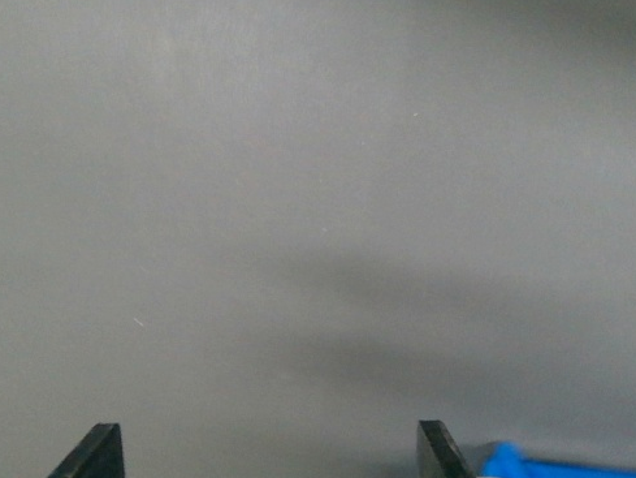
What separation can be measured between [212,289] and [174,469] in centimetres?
21.8

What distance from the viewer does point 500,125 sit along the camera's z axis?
18.70 inches

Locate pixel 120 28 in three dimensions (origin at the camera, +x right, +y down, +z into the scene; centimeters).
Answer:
(-17.5, -18.6, 44.8)

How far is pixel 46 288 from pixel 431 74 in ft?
1.400

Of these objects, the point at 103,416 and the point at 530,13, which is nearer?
the point at 530,13

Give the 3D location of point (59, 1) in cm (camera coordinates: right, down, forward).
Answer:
(-22.7, -20.7, 44.2)

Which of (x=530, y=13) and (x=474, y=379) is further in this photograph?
(x=474, y=379)

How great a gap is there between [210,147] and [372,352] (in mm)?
261

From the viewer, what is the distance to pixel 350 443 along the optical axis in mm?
543

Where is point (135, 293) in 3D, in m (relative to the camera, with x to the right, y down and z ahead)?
(-0.184, 0.055, 0.501)

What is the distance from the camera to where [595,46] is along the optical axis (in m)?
0.462

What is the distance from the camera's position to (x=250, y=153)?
0.475 metres

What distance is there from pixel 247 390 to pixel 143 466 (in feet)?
0.506

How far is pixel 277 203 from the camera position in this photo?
1.592 ft

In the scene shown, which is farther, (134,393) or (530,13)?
(134,393)

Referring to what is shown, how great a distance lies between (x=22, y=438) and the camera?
1.750 ft

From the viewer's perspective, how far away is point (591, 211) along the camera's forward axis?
0.494 metres

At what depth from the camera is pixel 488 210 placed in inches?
19.35

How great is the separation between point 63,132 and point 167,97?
10.4cm

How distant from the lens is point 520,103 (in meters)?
0.471

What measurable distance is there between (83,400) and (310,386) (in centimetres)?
24.5
